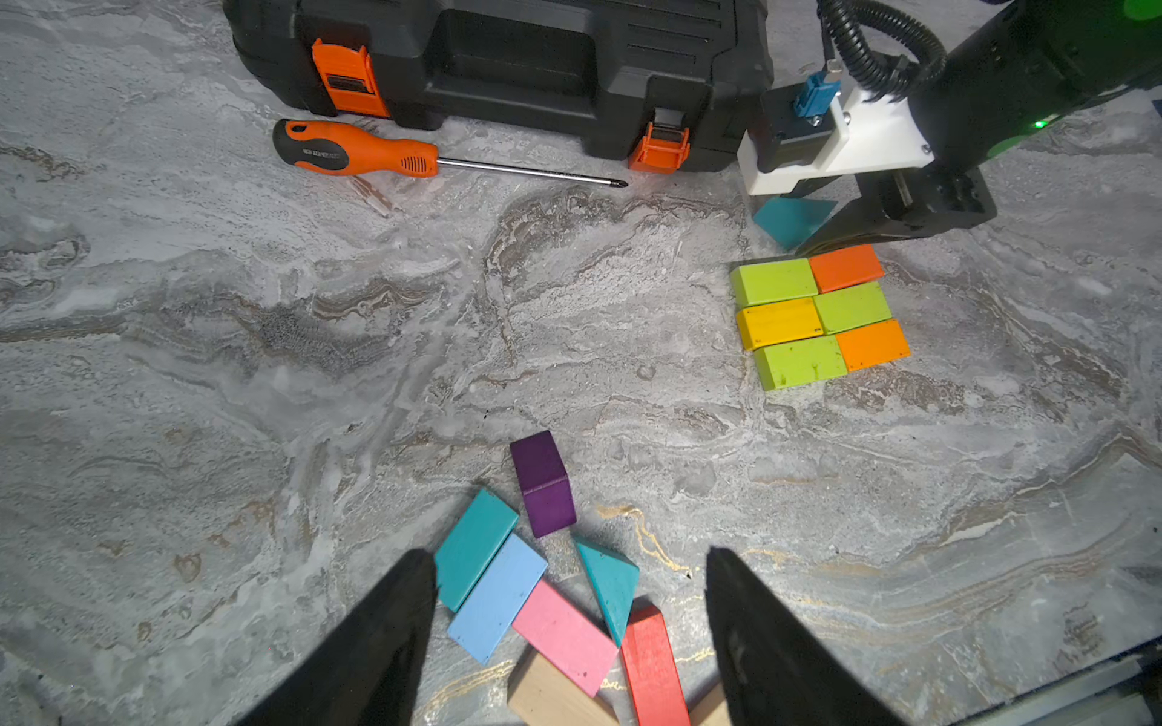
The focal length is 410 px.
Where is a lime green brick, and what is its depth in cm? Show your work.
Position in the image: (805, 361)
Opposite edges: (758, 370), (842, 354)
Size in the image = sqrt((842 - 758)^2 + (370 - 354)^2) = 86 px
Physical size ≈ 6.5 cm
Distance from the camera = focal length * physical size / size in the image = 410 * 6.5 / 86 = 31.0 cm
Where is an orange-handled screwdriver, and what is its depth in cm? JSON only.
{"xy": [328, 147], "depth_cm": 28.6}
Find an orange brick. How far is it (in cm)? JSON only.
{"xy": [873, 343], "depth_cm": 31.0}
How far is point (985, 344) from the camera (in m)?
0.336
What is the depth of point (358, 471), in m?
0.261
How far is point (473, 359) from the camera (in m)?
0.287
